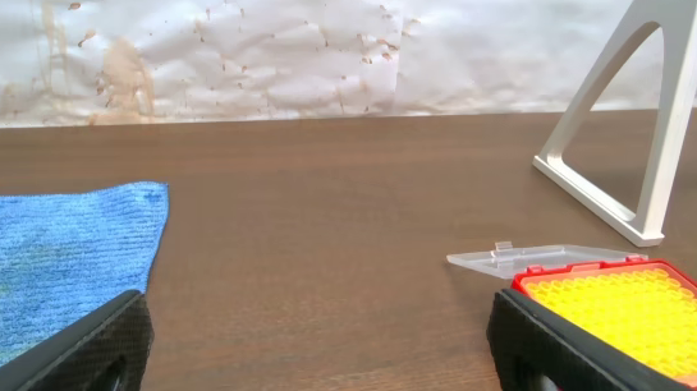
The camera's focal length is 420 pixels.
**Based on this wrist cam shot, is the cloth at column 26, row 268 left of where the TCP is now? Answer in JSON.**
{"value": true}

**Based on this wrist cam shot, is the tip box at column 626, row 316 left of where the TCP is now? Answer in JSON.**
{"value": false}

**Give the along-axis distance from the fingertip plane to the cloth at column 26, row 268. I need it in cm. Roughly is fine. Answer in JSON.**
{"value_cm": 17}

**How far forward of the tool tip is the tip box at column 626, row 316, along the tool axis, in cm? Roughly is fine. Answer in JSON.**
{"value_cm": 12}

